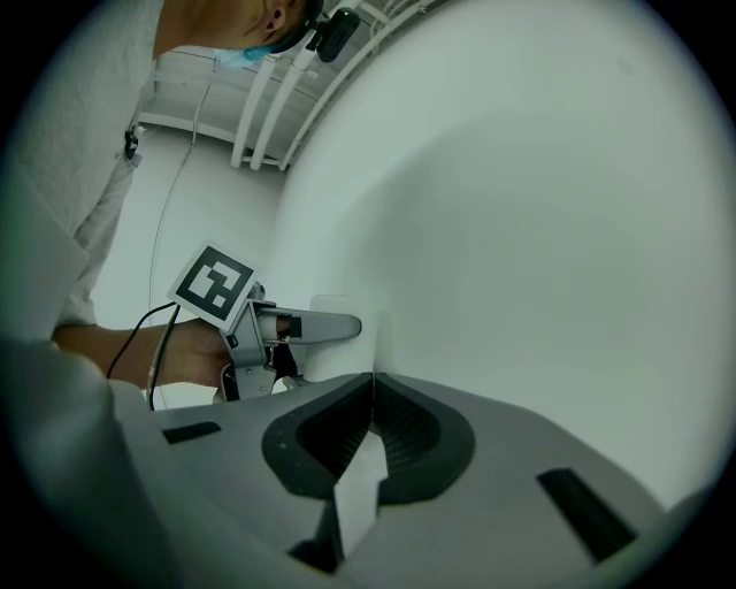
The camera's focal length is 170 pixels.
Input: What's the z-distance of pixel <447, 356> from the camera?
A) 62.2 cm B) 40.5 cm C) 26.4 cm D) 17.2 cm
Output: D
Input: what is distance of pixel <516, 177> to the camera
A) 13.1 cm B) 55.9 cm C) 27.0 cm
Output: A
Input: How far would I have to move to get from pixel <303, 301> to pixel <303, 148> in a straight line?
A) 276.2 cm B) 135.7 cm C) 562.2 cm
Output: B
